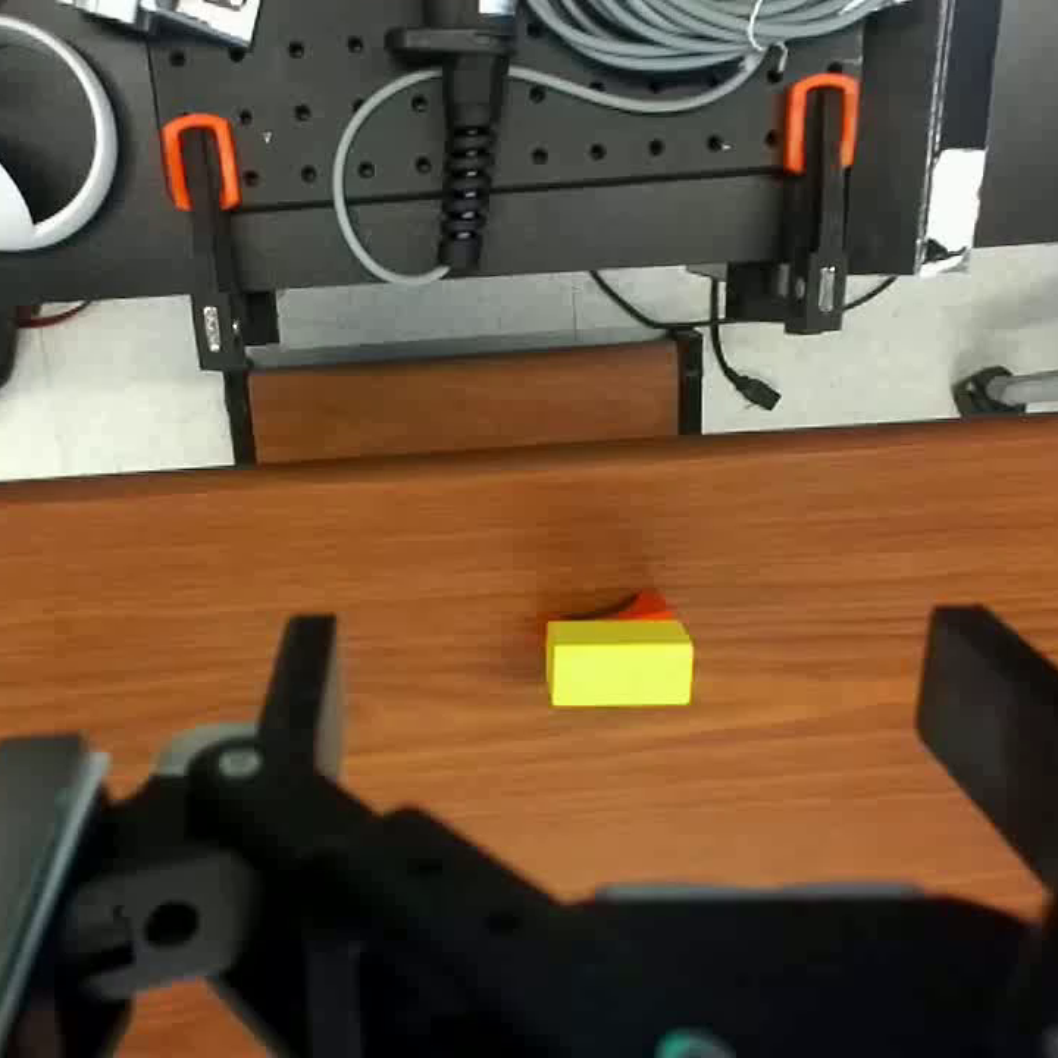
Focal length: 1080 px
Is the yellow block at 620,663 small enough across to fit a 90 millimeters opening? yes
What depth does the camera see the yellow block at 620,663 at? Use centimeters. approx. 47 centimeters
